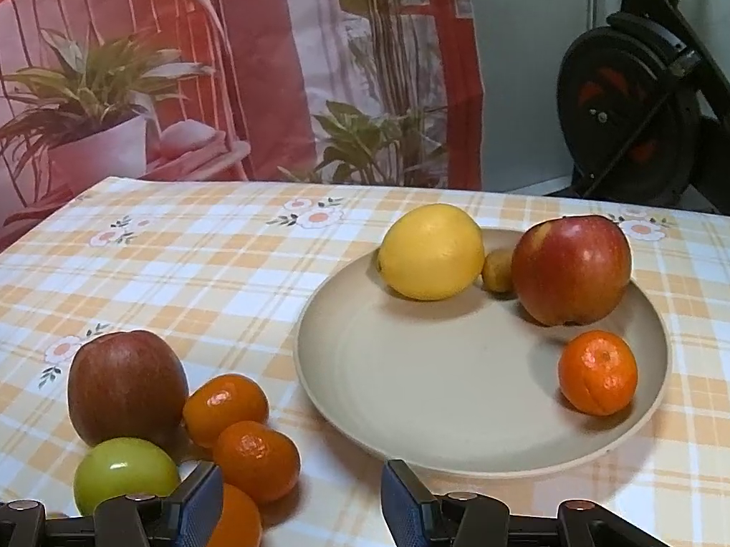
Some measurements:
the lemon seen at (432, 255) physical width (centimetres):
6
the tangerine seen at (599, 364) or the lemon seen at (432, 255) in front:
tangerine
